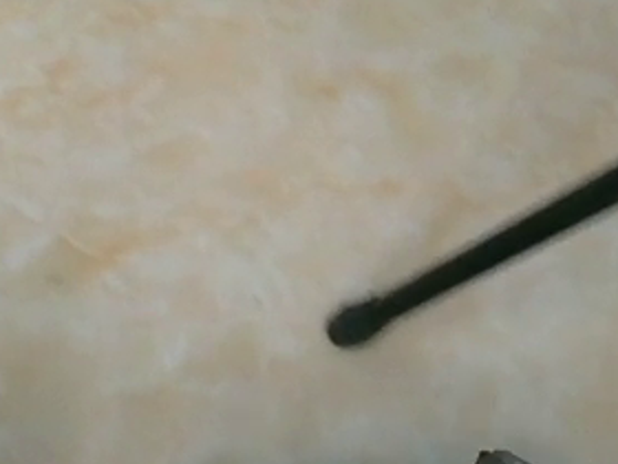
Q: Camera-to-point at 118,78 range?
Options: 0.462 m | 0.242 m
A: 0.462 m
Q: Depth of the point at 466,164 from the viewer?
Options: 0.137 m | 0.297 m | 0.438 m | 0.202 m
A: 0.438 m
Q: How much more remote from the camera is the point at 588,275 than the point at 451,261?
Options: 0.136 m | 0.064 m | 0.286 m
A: 0.064 m
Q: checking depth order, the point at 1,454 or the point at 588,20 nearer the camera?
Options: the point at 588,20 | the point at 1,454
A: the point at 1,454
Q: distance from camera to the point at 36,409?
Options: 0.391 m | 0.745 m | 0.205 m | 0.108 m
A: 0.391 m
